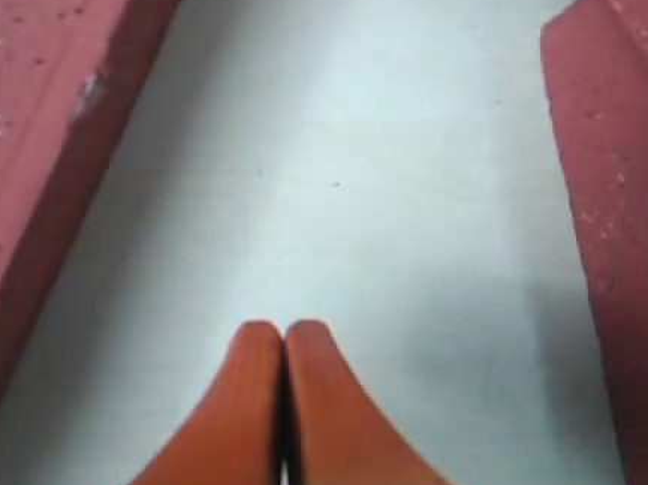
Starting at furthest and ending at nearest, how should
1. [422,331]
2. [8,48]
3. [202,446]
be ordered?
[422,331], [8,48], [202,446]

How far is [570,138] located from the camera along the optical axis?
17.7 cm

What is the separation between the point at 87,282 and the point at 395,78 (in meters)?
0.088

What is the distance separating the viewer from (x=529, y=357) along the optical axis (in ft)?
0.600

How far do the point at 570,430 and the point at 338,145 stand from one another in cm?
8.7

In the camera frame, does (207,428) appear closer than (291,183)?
Yes

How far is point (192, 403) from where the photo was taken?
171 mm

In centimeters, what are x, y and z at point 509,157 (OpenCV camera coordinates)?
(4.5, -2.1, 18.3)

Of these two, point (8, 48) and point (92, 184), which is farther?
point (92, 184)

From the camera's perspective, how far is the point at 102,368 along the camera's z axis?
168mm

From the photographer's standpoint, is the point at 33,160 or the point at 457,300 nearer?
the point at 33,160

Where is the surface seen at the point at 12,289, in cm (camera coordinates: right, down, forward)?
(-5.5, 0.8, 12.8)

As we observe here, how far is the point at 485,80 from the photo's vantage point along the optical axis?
182 millimetres

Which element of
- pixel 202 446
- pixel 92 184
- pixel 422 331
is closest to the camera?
pixel 202 446

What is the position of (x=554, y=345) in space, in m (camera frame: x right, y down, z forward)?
(0.055, 0.024, 0.184)

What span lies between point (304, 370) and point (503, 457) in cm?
10.0

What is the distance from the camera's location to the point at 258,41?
0.570 feet

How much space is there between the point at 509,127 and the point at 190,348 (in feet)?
0.305

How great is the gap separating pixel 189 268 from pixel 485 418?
3.07 inches

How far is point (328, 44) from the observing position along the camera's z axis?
0.176 meters

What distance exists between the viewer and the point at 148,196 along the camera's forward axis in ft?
0.557

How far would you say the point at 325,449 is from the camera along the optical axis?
81 mm
